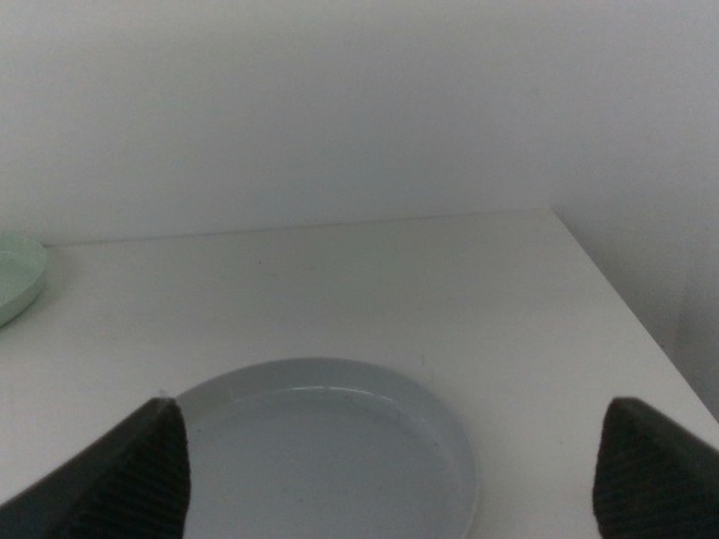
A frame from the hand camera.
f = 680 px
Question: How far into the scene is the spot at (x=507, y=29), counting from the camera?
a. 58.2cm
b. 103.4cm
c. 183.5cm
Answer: a

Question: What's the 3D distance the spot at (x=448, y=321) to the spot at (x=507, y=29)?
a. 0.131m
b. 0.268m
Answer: b

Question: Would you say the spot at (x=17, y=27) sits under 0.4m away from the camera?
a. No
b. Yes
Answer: a

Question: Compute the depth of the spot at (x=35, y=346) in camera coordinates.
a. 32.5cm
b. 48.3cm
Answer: b

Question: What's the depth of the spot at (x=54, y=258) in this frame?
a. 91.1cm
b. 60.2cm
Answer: b

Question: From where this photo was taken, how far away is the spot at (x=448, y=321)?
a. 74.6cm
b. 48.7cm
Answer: b

